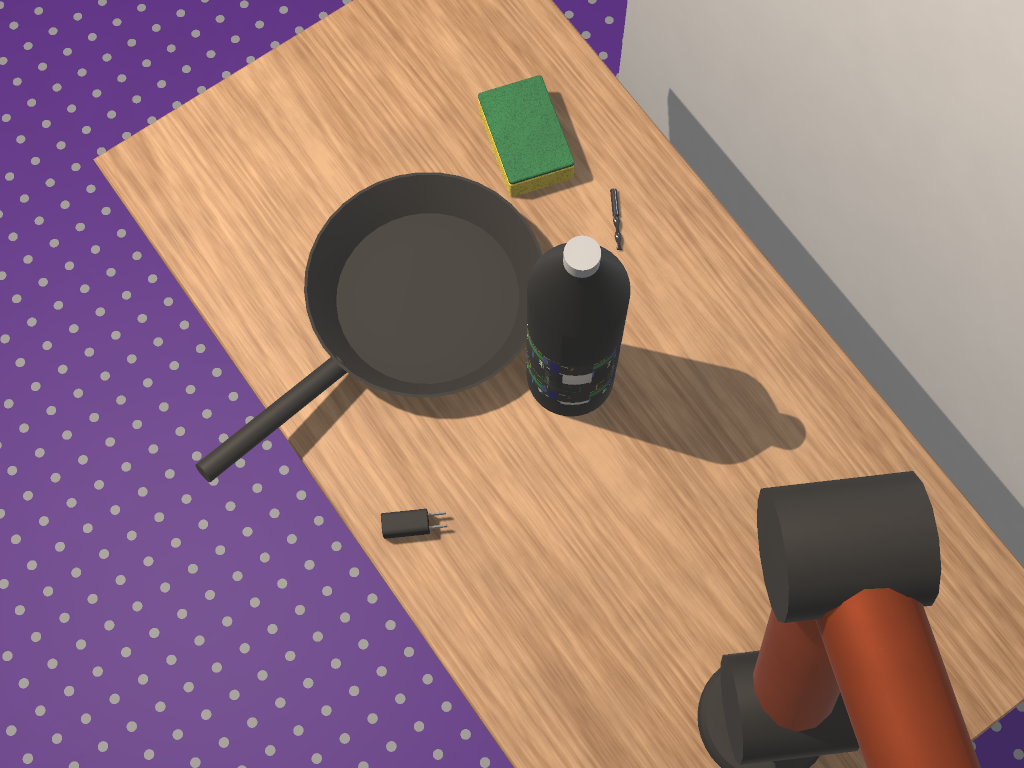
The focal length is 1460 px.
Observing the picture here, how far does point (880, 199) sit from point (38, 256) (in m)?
1.420

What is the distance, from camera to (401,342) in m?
1.473

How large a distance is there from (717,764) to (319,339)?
0.552 m

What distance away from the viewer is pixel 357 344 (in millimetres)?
1472

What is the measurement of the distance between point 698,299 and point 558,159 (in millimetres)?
202

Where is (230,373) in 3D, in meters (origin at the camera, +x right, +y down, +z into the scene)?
(-0.459, -0.017, 2.388)

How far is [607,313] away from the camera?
1.221 metres

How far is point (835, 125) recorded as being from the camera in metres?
1.741

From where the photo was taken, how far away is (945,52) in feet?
4.769

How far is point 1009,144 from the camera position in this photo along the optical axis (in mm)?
1452

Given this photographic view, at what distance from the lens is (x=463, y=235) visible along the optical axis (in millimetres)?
1508

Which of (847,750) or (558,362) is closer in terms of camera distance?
(847,750)

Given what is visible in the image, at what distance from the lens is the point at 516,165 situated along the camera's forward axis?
1495 mm

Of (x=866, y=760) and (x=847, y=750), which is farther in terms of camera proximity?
(x=847, y=750)

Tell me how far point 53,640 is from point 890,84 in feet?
4.889

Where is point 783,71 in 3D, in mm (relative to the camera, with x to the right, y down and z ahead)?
(329, -379, 1774)

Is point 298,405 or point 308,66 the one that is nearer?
point 298,405
